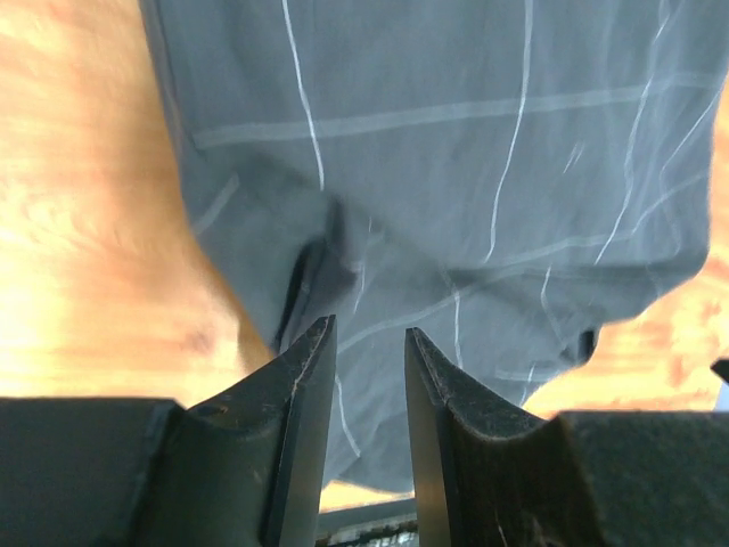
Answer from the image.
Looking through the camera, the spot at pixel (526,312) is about 33.2cm away.
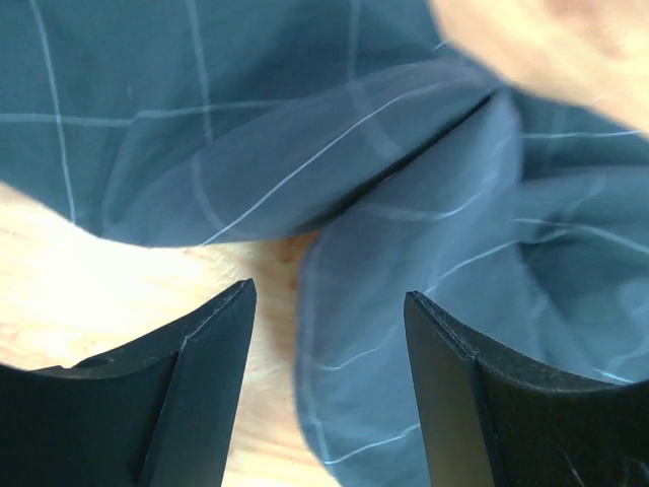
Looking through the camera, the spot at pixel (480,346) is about 9.1cm away.
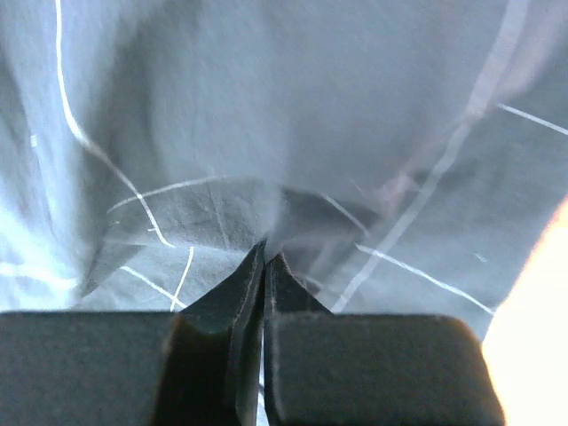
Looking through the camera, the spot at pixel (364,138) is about 15.3cm away.
